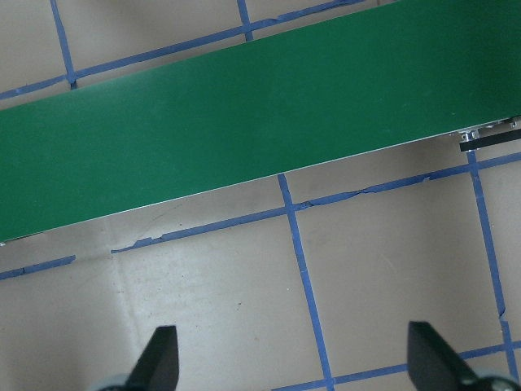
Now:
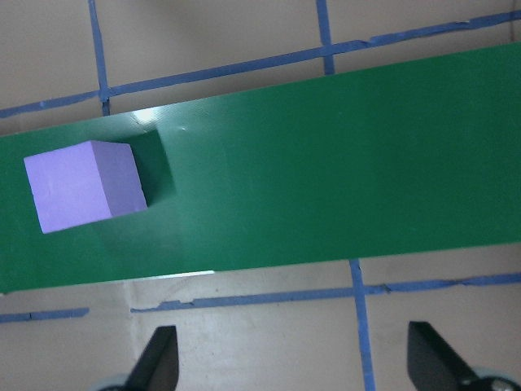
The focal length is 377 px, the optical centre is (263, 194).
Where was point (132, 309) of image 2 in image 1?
[112, 251]
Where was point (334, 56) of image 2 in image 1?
[252, 32]
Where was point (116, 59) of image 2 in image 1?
[78, 47]
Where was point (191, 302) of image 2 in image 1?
[161, 237]
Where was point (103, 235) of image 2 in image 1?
[85, 180]
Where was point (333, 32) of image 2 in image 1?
[250, 13]
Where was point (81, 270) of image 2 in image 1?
[69, 210]
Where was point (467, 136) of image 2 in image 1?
[343, 75]
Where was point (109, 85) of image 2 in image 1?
[75, 70]
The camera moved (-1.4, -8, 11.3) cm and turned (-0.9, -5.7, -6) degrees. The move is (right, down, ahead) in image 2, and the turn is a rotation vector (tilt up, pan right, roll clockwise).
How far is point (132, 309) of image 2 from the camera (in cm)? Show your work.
Same point in image 1: (112, 251)
Lens distortion: small
Without the rotation = (112, 251) rotated by (0.9, 5.7, 6) degrees = (150, 230)
Parallax in y = 230 - 309 = -79 px
Pixels from centre = 230 - 194 = 36 px
Depth = (focal length * move down - pixels from centre * move ahead) / parallax = (377 * (-8) - 36 * 11.3) / (-79) = (-3016 - 406.8) / (-79) = -3422.8 / (-79) = 43.3 cm
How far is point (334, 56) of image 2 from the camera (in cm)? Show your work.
Same point in image 1: (252, 32)
Lens distortion: small
Without the rotation = (252, 32) rotated by (0.9, 5.7, 6) degrees = (307, 26)
Parallax in y = 26 - 56 = -30 px
Pixels from centre = 26 - 194 = -168 px
Depth = (focal length * move down - pixels from centre * move ahead) / parallax = (377 * (-8) - (-168) * 11.3) / (-30) = (-3016 - (-1898.4)) / (-30) = -1117.6 / (-30) = 37.3 cm
